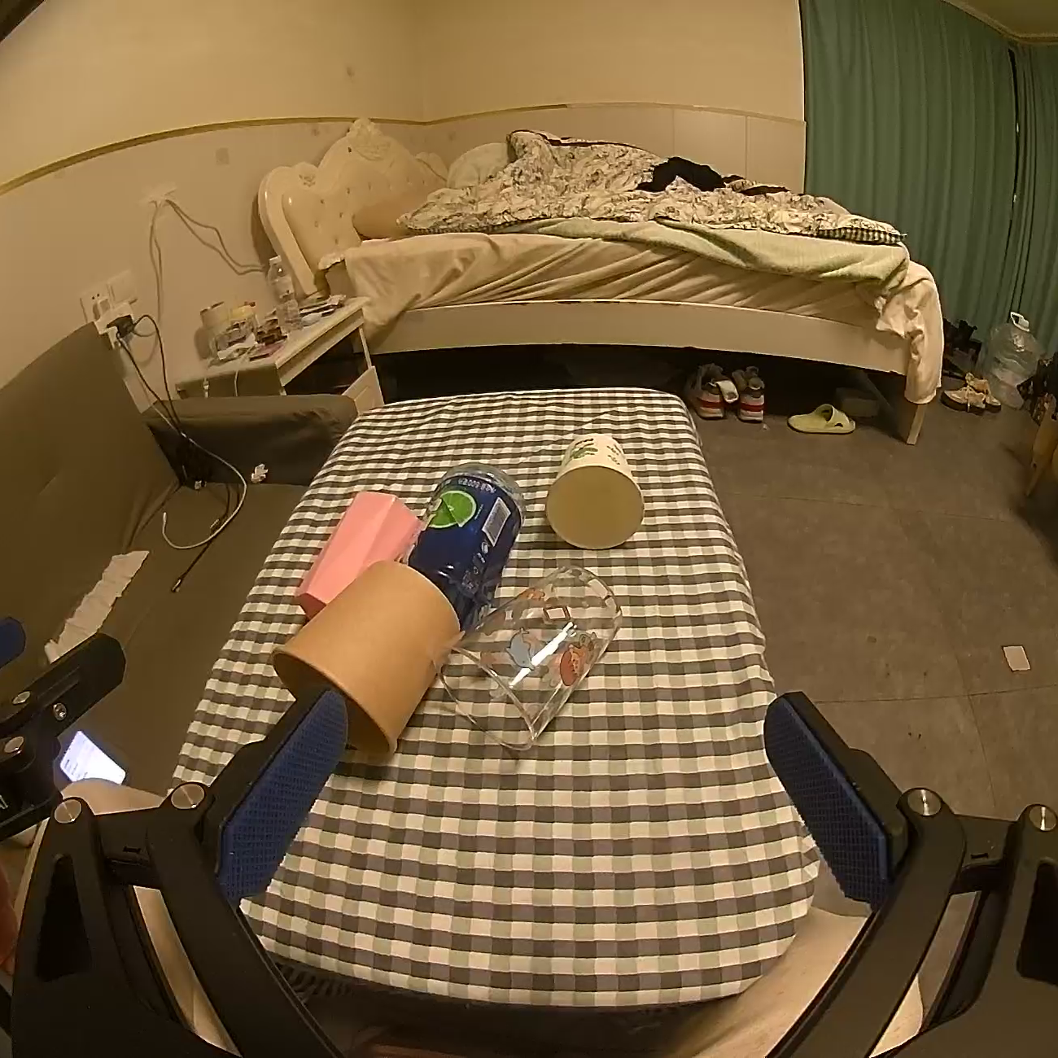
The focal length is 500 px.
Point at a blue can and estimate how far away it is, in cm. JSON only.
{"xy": [474, 512], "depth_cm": 32.8}
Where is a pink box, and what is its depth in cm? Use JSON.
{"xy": [375, 531], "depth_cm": 33.3}
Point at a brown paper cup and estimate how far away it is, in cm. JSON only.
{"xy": [379, 640], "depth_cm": 24.5}
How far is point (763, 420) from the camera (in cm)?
149.8
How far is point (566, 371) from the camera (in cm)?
174.0
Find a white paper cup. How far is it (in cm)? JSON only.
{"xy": [596, 501], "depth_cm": 36.0}
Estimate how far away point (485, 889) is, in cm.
20.9
